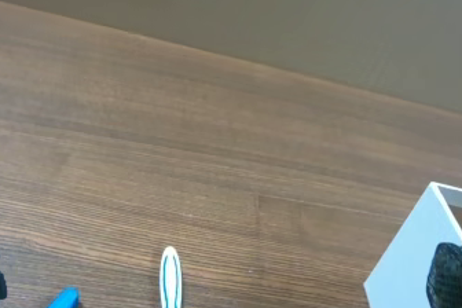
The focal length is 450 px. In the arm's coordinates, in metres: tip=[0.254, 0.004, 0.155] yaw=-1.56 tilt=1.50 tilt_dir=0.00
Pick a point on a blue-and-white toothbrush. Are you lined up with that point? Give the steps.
Blue-and-white toothbrush: at (171, 270)
Spot straight below the gripper: below the picture
Gap right in the picture ≈ 0.013 m
Gap up in the picture ≈ 0.131 m
Picture right, in the arm's axes = (cos(yaw), sin(yaw)) = (cos(-1.56), sin(-1.56)) = (0.011, -1.000)
Picture up, in the arm's axes = (-sin(yaw), cos(yaw)) = (1.000, 0.011)
Move = gap right · picture right + gap up · picture up = 0.013 · (0.011, -1.000) + 0.131 · (1.000, 0.011) = (0.131, -0.012) m
New position = tip + move = (0.254, 0.004) + (0.131, -0.012) = (0.385, -0.008) m
Distance to move = √(0.131² + (-0.012)²) = 0.132 m
Lined up (within 0.02 m)? 0.132 ≥ 0.02, so no
